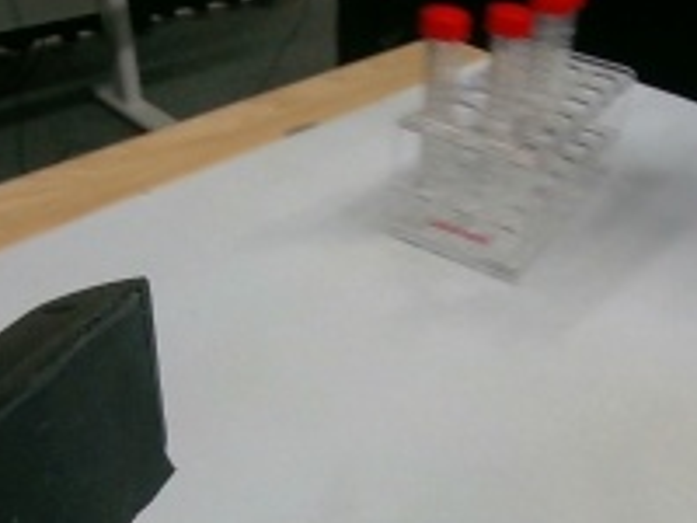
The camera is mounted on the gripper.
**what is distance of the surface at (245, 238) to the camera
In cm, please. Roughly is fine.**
43 cm

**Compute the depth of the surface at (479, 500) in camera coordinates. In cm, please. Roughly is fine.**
29 cm

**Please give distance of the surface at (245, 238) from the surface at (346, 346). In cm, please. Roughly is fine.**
10 cm

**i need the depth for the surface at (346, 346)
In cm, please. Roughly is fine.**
36 cm

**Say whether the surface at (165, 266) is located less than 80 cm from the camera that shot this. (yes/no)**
yes

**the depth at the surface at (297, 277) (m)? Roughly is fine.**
0.40 m

